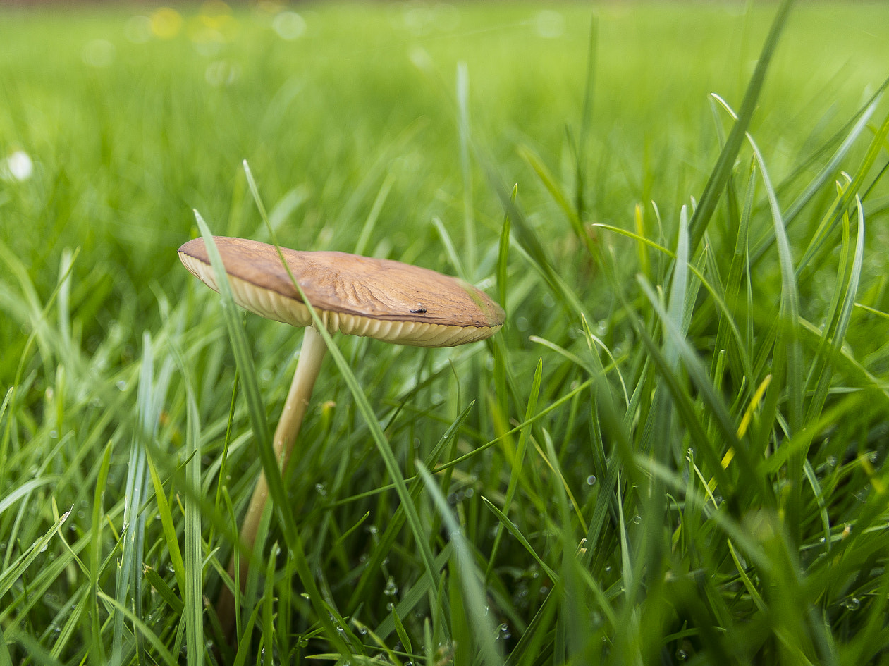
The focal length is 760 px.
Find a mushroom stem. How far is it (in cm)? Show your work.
Position in the image: (282, 452)
Edge pixels: (221, 622), (316, 330)
Apparent size = sqrt((316 - 221)**2 + (622 - 330)**2) = 307 px
Physical size ~ 5.7 cm
Depth = focal length * physical size / apparent size = 760 * 5.7 / 307 = 14.1 cm
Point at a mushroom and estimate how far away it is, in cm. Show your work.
Position in the image: (338, 312)
Edge pixels: (220, 597), (425, 268)
Apparent size = sqrt((425 - 220)**2 + (597 - 268)**2) = 388 px
Physical size ~ 6.1 cm
Depth = focal length * physical size / apparent size = 760 * 6.1 / 388 = 11.9 cm
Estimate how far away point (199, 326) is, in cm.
19.5
